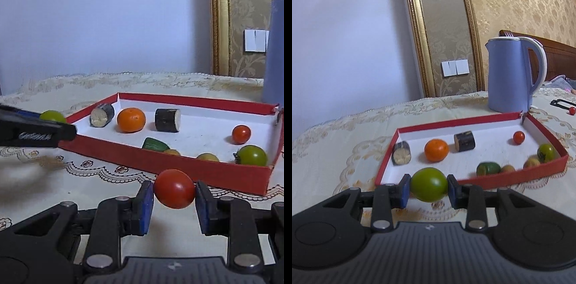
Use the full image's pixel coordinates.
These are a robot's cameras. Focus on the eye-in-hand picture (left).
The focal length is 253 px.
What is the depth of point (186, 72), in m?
1.11
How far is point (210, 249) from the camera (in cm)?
18.5
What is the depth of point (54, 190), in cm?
26.3
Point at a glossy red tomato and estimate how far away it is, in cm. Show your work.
Pixel: (174, 188)
Opposite edges: (174, 169), (174, 209)
Apparent span = 209 - 169 = 40 px
Physical span ≈ 2.2 cm
Distance from the camera = focal length · physical span / apparent span = 253 · 2.2 / 40 = 13.9 cm
